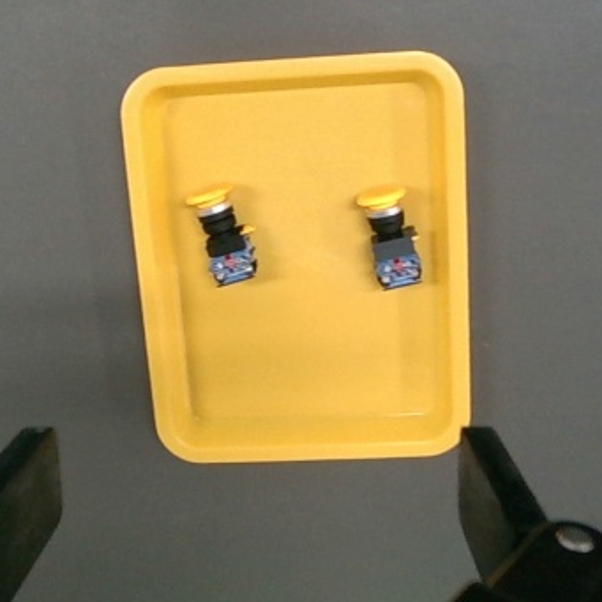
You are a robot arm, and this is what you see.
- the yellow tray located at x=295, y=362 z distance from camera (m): 0.60
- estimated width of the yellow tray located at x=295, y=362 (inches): 10
